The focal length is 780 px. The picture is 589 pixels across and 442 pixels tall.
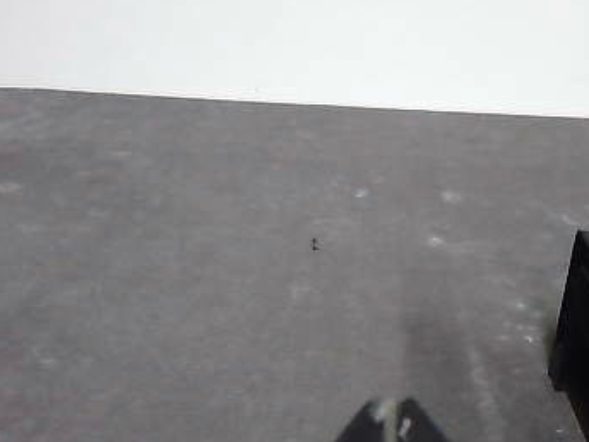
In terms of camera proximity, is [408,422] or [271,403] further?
[271,403]

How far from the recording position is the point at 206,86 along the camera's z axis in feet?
2.404

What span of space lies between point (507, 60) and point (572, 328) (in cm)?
39.7

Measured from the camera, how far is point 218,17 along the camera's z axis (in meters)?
0.704

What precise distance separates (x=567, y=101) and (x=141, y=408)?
1.682 ft

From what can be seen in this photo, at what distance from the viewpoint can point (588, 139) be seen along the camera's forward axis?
0.660 meters

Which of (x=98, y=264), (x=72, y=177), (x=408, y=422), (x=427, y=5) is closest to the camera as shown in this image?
(x=408, y=422)

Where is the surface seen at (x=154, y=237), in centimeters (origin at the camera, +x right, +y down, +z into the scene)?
(-8.4, 1.0, 48.9)

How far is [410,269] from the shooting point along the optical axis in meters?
0.454

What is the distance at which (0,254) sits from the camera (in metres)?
0.470

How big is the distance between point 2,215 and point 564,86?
18.81 inches

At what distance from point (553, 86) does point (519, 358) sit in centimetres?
39.5

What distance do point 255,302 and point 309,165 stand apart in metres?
0.201

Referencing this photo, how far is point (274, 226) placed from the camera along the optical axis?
1.656ft

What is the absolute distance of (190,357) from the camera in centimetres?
37.8

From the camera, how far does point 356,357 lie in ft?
1.234

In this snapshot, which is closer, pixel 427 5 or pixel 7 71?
pixel 427 5

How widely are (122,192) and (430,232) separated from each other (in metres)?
0.212

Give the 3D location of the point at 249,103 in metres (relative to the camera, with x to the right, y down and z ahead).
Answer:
(-0.041, -0.109, 0.735)

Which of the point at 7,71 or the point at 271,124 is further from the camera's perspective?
the point at 7,71

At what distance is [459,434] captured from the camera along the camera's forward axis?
32.6 centimetres

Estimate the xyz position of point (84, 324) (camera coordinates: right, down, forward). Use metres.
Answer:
(-0.104, 0.052, 0.404)

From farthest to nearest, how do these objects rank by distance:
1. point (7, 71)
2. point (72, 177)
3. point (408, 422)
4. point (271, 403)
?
point (7, 71) → point (72, 177) → point (271, 403) → point (408, 422)
